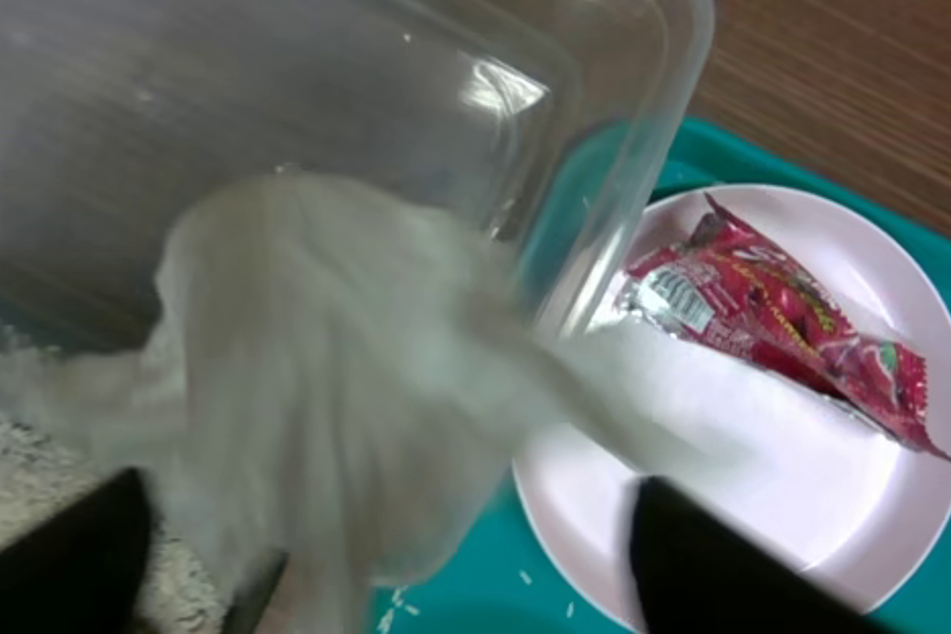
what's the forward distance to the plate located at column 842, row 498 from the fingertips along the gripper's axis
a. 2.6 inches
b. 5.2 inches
b
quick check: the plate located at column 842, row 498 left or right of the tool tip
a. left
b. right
b
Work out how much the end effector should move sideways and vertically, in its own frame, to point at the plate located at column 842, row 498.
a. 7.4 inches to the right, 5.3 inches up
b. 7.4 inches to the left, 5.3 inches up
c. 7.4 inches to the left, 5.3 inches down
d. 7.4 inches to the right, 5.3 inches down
d
